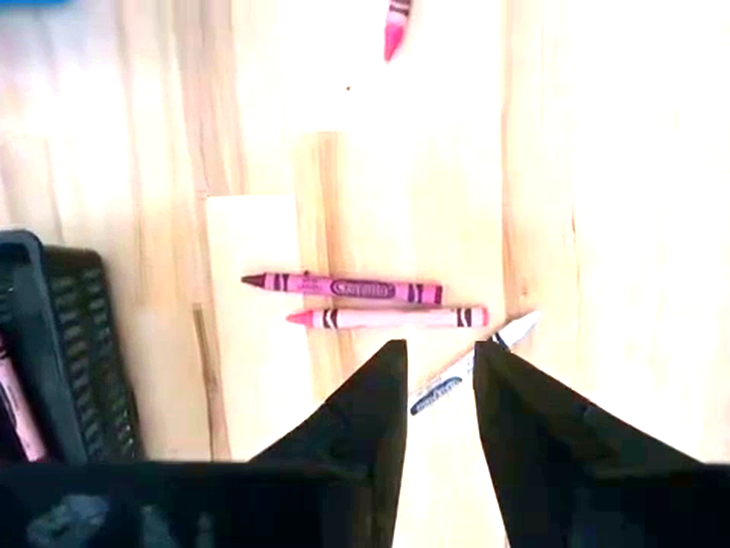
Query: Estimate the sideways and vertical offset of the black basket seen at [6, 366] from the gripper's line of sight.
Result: 8.1 inches to the left and 2.6 inches down.
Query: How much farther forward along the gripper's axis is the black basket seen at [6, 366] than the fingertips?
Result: 4.4 inches.
